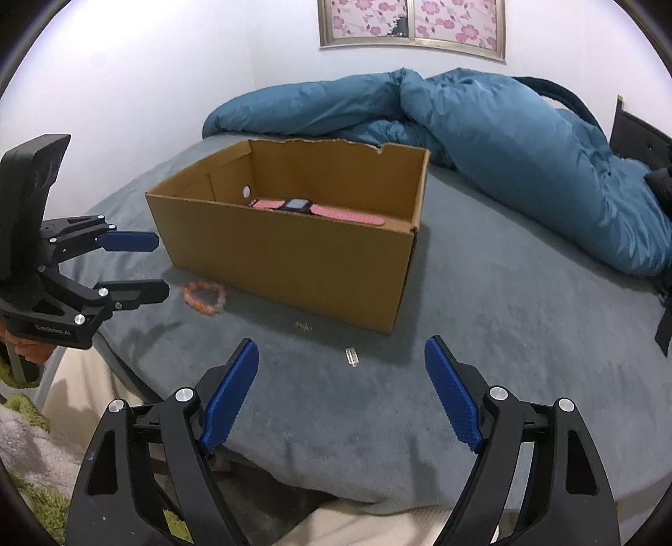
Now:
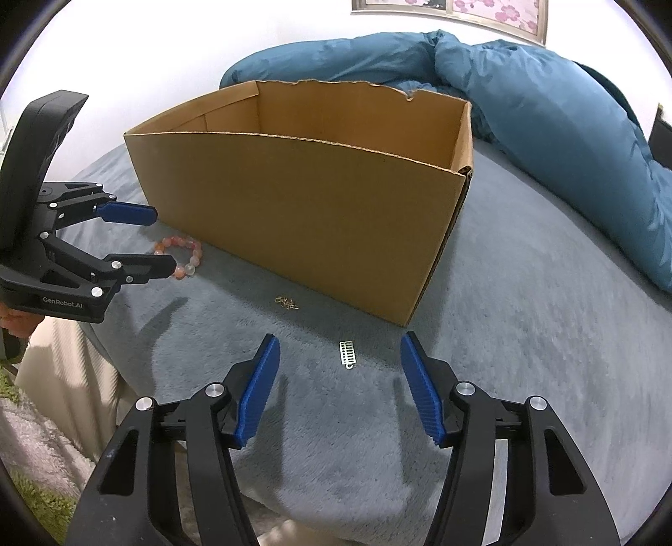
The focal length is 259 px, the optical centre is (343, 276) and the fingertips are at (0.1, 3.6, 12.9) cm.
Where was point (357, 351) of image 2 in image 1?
[358, 354]
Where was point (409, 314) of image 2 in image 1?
[391, 326]
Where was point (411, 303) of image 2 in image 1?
[392, 318]
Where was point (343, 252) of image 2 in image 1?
[341, 286]
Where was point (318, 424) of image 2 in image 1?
[337, 407]
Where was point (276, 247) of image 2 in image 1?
[292, 286]
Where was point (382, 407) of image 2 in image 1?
[381, 389]
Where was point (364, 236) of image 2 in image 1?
[353, 276]
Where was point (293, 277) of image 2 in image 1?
[305, 307]
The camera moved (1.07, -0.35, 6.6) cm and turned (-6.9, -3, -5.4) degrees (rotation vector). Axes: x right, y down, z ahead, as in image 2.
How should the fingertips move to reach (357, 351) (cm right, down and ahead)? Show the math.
Match in image 1: (358, 354)
Lens distortion: small
With the camera's turn undone = (358, 354) rotated by (6.9, 3, 5.4) degrees = (365, 323)
Shift in y = 323 - 351 = -28 px
Pixels from centre = 323 - 276 = 47 px
Depth = (focal length · move down - pixels from centre · move ahead) / shift = (259 · (-0.35) - 47 · 6.6) / (-28) = (-90.65 - 310.2) / (-28) = -400.85 / (-28) = 14.3 cm
Right of the camera = (x - centre x) · depth / focal length = (357 - 343) · 14.3 / 259 = 0.8 cm
Down from the camera = (y - centre y) · depth / focal length = (351 - 276) · 14.3 / 259 = 4.1 cm
Offset = (right, down, depth) - fingertips = (0.8, 4.1, 14.3) - (0.1, 3.6, 12.9) = (0.7, 0.5, 1.4) cm
Would the fingertips close on that exact spot? maybe
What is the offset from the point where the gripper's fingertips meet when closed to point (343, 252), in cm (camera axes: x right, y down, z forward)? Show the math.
Match in image 1: (341, 286)
Lens distortion: too large to triangulate
Depth ≈ 13.4 cm
Right of the camera = (x - centre x) · depth / focal length = (343 - 343) · 13.4 / 259 = 0.0 cm
Down from the camera = (y - centre y) · depth / focal length = (252 - 276) · 13.4 / 259 = -1.2 cm
Offset = (right, down, depth) - fingertips = (0.0, -1.2, 13.4) - (0.1, 3.6, 12.9) = (-0.1, -4.8, 0.5) cm
Would the fingertips close on that exact spot? no
